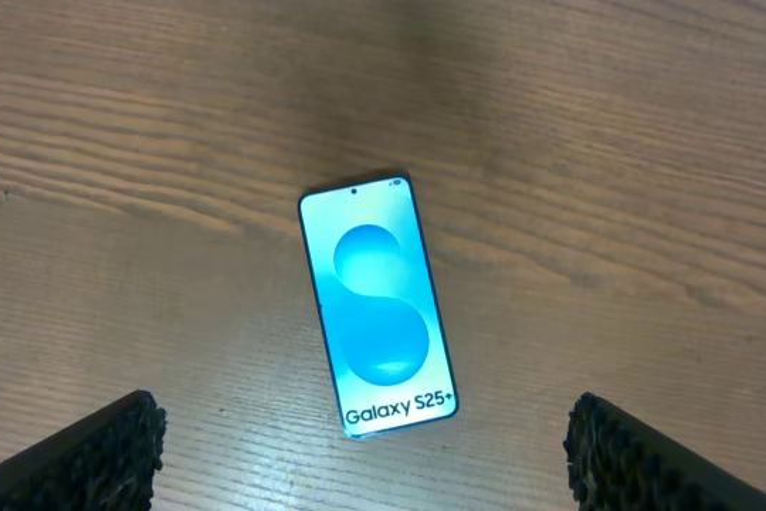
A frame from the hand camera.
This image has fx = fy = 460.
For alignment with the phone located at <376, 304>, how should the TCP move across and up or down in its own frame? 5 millimeters to the right / 84 millimeters down
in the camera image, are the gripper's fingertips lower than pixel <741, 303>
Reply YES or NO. YES
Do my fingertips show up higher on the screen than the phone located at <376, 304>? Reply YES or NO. NO
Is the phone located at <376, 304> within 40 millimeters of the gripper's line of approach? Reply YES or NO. NO
